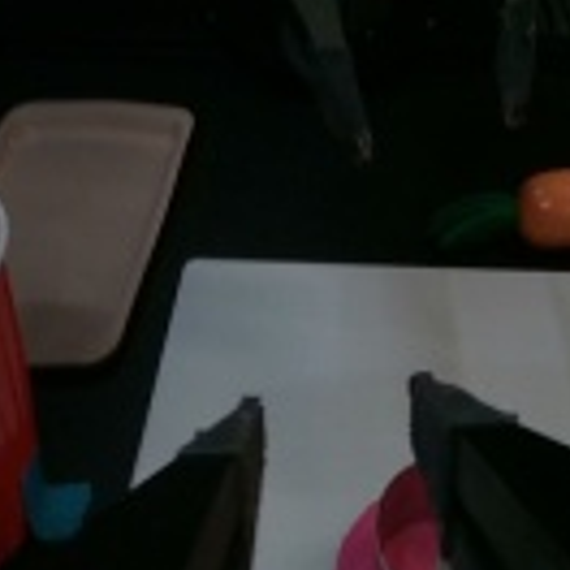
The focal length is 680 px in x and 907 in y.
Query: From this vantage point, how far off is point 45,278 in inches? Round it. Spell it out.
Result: sixteen inches
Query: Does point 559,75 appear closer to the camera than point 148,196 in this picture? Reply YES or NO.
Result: NO
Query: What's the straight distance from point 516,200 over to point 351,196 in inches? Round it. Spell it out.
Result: four inches
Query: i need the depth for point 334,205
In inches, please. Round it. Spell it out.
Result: eighteen inches
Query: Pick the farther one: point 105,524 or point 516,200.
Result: point 516,200
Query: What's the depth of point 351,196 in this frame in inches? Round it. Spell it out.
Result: eighteen inches
